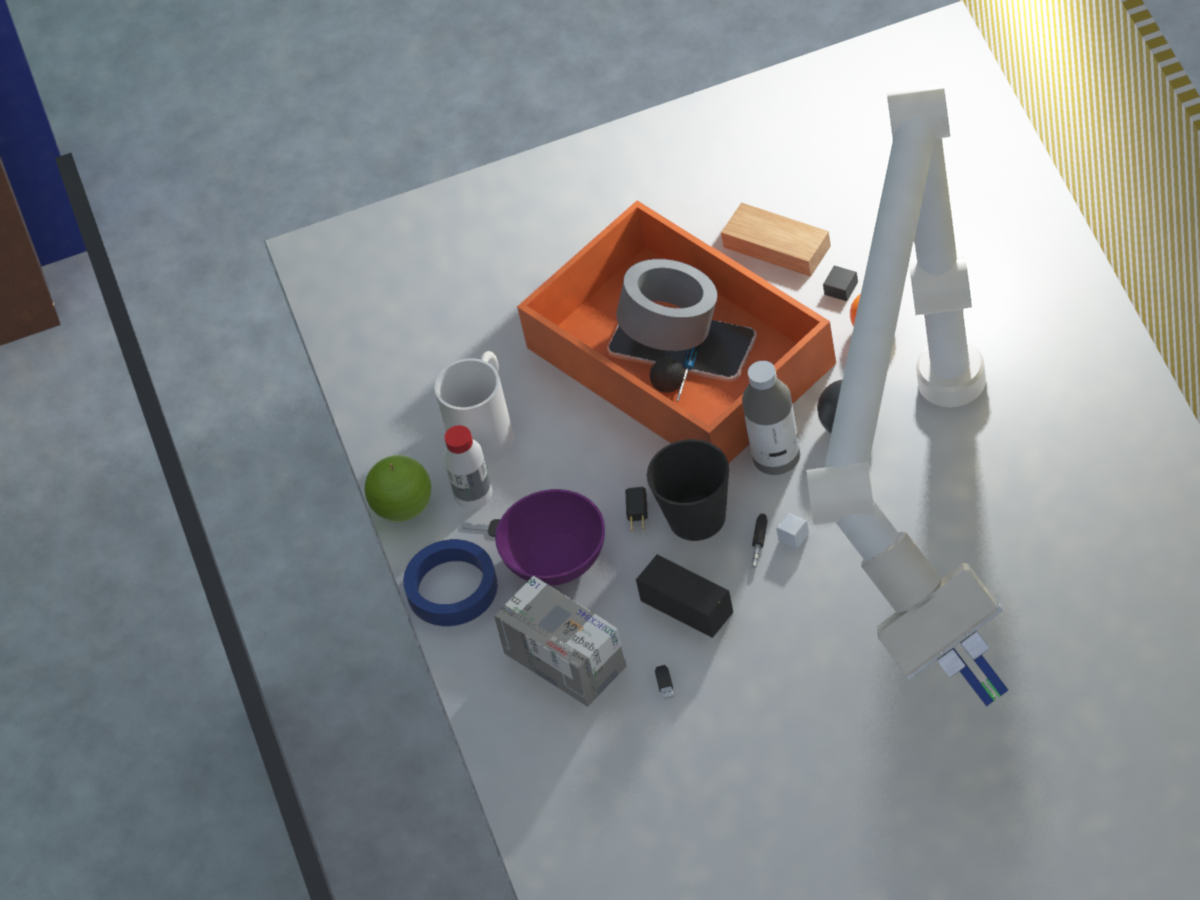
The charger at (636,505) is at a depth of 15.5 feet.
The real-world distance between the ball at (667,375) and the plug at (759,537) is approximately 0.8 feet.
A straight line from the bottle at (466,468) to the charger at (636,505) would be 0.6 feet long.
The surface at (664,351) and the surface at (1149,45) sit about 2.5 feet from each other.
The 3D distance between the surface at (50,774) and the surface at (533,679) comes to 4.2 feet.
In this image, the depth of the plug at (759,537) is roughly 15.3 feet.
